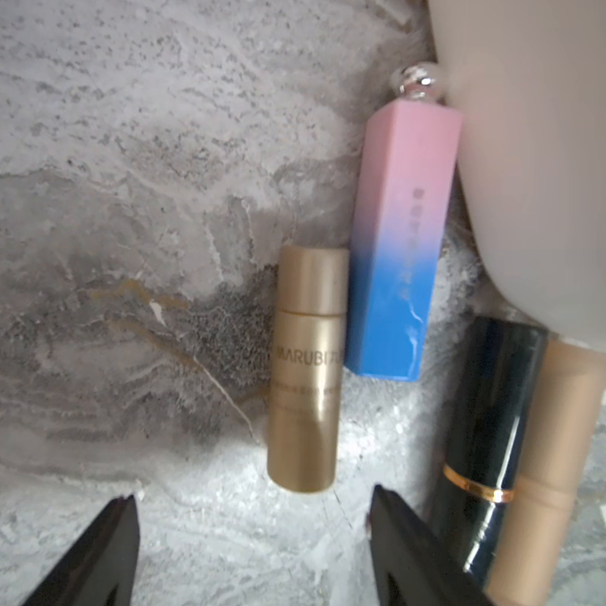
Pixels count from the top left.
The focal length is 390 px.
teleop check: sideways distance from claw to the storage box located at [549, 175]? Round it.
6 centimeters to the right
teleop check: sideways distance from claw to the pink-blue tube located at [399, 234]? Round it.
4 centimeters to the right
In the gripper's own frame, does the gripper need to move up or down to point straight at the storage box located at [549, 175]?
Up
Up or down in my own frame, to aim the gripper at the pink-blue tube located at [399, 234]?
Up
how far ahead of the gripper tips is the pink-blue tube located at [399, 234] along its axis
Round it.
About 3 centimeters
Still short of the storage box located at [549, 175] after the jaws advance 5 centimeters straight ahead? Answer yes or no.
No
